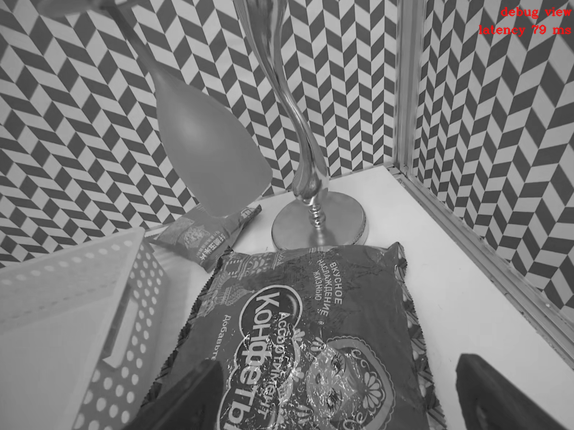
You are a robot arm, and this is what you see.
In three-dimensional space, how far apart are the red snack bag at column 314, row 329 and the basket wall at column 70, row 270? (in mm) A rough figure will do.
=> 319
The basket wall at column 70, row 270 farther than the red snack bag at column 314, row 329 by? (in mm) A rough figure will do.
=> 133
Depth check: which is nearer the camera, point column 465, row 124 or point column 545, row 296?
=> point column 545, row 296
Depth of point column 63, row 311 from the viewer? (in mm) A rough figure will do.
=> 371
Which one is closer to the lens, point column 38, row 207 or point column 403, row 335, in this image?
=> point column 403, row 335
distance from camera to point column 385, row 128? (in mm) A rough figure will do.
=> 470
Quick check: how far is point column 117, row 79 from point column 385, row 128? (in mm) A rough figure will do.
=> 436
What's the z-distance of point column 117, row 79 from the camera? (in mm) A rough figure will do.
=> 385
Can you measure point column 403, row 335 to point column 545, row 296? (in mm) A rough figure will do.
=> 210
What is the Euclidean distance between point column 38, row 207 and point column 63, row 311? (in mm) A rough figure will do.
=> 191
